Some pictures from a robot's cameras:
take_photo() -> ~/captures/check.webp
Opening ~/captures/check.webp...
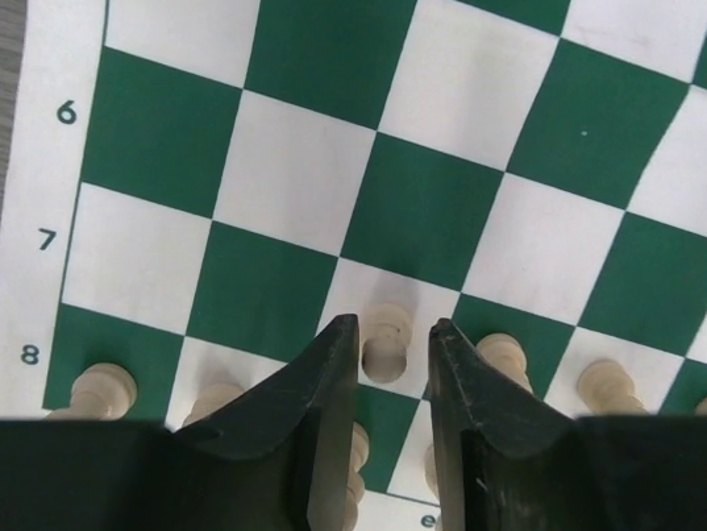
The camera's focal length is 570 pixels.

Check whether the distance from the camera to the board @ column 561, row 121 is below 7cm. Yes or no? no
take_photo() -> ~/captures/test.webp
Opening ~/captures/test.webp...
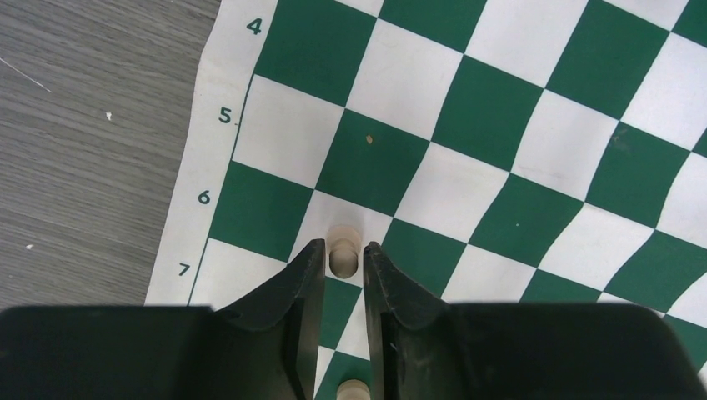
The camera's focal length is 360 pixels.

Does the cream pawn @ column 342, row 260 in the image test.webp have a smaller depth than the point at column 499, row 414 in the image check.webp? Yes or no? no
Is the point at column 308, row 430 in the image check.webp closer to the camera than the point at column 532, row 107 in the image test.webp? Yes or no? yes
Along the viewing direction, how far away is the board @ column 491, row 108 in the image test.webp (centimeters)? 14.8
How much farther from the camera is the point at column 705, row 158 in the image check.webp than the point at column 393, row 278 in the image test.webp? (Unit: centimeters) 5.0
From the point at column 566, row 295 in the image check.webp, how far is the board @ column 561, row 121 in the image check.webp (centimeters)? 5.0
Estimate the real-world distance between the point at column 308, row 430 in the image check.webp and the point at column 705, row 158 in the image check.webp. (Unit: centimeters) 13.6
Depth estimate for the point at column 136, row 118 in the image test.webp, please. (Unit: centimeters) 14.7
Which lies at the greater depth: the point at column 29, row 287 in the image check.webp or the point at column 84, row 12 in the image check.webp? point at column 29, row 287 in the image check.webp
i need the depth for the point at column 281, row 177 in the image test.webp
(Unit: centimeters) 15.3
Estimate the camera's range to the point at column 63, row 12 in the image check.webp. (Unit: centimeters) 14.9
